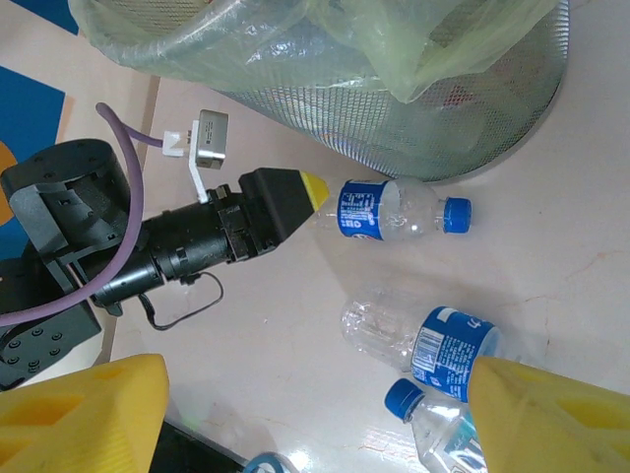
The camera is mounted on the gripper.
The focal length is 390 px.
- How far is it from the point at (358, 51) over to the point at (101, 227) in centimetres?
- Around 19.5 cm
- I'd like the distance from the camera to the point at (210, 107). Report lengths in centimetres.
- Around 62.5 cm
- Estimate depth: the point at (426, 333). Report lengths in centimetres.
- Around 29.3 cm
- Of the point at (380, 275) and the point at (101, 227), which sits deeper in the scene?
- The point at (380, 275)
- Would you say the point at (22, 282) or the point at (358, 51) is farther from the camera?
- The point at (22, 282)
